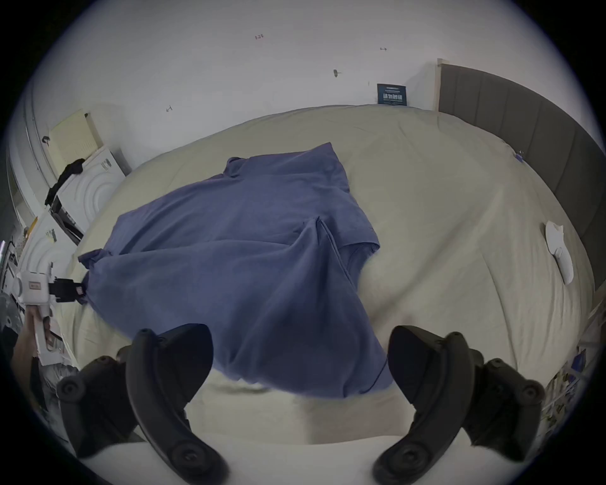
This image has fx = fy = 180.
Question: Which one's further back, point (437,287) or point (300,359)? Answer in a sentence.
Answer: Of point (437,287) and point (300,359), the more remote from the camera is point (437,287).

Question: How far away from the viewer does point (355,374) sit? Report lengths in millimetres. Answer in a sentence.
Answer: Judging by eye, point (355,374) is 113 mm from the camera.

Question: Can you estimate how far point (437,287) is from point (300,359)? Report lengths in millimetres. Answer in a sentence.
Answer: The vector from point (300,359) to point (437,287) has a length of 148 mm.

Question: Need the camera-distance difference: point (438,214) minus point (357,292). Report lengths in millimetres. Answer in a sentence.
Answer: The extra depth of point (438,214) over point (357,292) is 38 mm.

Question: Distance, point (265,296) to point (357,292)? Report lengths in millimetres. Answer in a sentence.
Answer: A straight line from point (265,296) to point (357,292) would be 90 mm long.

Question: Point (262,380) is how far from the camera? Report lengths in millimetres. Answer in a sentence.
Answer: Point (262,380) appears at a camera distance of 116 mm.

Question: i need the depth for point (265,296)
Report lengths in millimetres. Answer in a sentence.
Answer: The estimated depth of point (265,296) from the camera is 172 mm.

